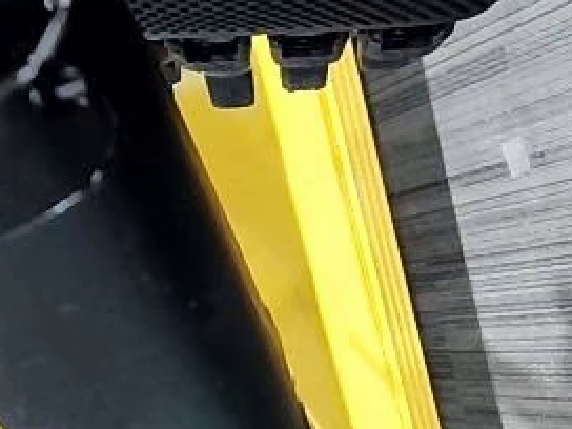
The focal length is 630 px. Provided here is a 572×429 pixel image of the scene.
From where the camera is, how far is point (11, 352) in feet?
0.219

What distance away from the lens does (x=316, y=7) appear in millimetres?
80

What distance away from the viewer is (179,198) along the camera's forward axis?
0.226 ft

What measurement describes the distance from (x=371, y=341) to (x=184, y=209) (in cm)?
63.8

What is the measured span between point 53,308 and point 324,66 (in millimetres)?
76

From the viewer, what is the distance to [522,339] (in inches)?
30.24

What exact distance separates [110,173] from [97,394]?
2.6cm

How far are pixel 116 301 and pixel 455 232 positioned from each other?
30.64 inches

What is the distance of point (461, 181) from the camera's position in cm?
79.1

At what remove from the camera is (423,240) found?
2.778ft

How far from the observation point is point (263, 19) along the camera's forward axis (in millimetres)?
85

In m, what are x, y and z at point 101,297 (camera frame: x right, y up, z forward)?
(-0.020, -0.009, 0.066)

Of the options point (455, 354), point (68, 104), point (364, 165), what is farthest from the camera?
point (455, 354)

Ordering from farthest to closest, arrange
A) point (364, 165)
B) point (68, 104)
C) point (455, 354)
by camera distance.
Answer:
point (455, 354) > point (364, 165) > point (68, 104)

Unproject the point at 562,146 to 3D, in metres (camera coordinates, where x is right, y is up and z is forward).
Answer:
(0.290, 0.071, 0.699)

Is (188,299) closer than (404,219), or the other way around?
(188,299)

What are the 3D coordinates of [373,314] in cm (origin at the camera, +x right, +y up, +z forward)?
(9.1, -10.6, 67.5)

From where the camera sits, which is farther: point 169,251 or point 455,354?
point 455,354

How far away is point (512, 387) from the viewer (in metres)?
0.788

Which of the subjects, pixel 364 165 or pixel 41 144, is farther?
pixel 364 165

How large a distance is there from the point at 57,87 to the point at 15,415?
1.57 inches

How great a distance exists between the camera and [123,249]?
0.065m

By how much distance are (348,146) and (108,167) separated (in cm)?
61.7
